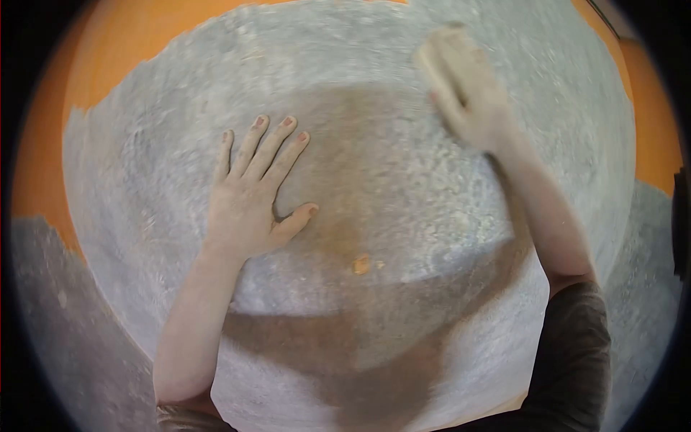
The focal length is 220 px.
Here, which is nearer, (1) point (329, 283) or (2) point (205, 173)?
(2) point (205, 173)

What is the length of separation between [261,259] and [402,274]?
20.1 centimetres

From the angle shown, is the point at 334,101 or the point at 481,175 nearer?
the point at 334,101

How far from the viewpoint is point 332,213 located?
266mm

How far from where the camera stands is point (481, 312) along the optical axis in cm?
37.3

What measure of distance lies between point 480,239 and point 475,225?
28 millimetres

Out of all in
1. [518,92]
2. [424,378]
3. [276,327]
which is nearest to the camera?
[518,92]

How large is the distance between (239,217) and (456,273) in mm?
319

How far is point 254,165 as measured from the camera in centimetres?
21.5

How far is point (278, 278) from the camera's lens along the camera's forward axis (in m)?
0.30

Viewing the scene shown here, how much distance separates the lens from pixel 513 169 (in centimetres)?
19.9

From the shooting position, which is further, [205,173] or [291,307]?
[291,307]

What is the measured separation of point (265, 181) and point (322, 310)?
215 mm

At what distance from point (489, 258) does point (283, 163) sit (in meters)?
0.34

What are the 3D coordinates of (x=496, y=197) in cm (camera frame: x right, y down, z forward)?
(21.7, -4.0, 27.7)

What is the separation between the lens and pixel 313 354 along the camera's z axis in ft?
1.23

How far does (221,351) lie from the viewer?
369mm

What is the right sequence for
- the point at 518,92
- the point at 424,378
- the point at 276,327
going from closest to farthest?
the point at 518,92 → the point at 276,327 → the point at 424,378

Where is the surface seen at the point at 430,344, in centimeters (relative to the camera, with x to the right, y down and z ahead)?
(16.9, 25.4, 39.4)

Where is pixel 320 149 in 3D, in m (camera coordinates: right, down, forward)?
(-0.033, -0.083, 0.234)

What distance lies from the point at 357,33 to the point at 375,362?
556 millimetres

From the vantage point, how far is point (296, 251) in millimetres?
282

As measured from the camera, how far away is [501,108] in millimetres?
187
